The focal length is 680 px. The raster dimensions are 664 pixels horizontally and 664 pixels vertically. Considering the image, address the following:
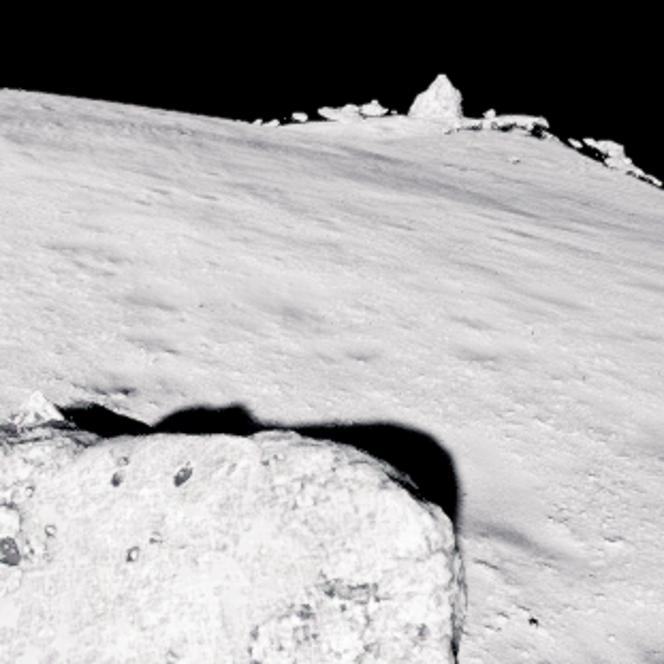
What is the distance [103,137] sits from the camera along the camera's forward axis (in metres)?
18.1

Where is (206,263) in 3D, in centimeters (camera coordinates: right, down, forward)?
(-182, -94, 986)

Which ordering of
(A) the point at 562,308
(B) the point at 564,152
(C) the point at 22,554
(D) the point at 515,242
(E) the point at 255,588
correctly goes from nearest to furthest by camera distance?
1. (E) the point at 255,588
2. (C) the point at 22,554
3. (A) the point at 562,308
4. (D) the point at 515,242
5. (B) the point at 564,152

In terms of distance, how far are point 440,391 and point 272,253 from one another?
444cm

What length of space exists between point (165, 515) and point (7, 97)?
25.3 m

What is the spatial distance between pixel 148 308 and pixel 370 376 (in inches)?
110

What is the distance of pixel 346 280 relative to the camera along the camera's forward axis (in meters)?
10.0

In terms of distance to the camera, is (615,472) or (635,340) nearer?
(615,472)

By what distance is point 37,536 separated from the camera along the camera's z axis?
91.2 inches

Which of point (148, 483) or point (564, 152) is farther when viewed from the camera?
point (564, 152)

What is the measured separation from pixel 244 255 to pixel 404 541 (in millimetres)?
8668

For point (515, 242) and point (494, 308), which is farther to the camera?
point (515, 242)

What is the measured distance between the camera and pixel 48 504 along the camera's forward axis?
94.1 inches

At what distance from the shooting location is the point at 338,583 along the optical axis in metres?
2.11

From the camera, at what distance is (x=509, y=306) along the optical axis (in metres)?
10.1

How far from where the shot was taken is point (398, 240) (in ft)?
41.2

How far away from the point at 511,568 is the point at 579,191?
68.5 feet

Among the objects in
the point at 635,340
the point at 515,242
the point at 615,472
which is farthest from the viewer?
the point at 515,242

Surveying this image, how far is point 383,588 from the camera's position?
2092 millimetres

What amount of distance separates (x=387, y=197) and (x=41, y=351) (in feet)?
35.1

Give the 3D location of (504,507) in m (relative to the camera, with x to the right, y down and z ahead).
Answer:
(1.33, 1.40, 5.54)

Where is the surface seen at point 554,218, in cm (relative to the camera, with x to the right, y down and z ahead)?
(483, -237, 1728)

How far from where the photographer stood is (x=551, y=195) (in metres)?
21.2
